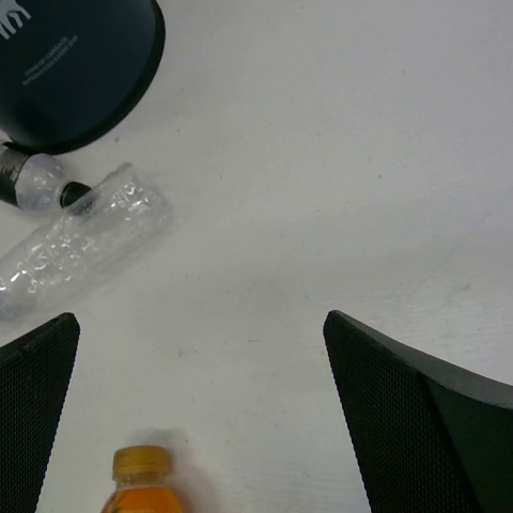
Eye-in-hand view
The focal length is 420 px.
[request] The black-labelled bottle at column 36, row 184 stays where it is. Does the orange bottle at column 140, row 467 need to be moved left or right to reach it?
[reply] Left.
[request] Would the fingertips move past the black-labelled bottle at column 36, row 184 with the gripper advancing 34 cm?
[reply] Yes.
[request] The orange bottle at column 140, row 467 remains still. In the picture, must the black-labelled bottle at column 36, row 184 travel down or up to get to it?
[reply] Down.
